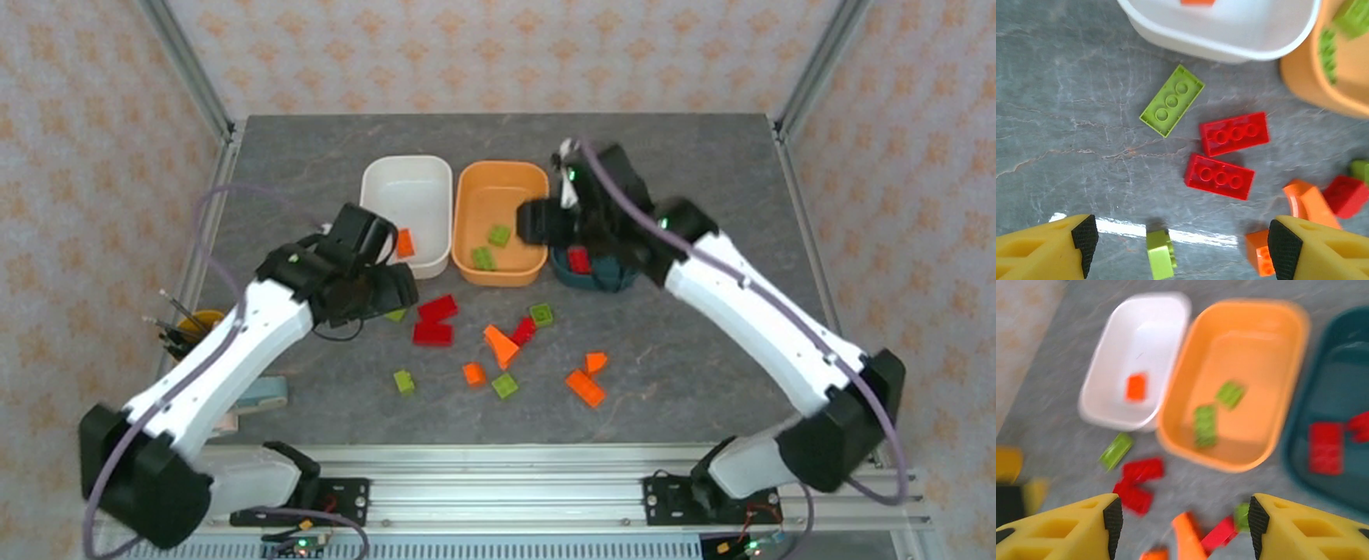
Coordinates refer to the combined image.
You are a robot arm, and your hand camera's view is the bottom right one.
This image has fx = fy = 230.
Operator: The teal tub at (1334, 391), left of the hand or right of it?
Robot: right
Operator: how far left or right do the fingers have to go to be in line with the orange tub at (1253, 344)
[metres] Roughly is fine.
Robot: right 0.11 metres
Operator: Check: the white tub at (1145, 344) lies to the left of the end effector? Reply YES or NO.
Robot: YES
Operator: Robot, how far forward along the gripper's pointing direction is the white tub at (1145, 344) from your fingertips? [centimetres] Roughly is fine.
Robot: 41 centimetres
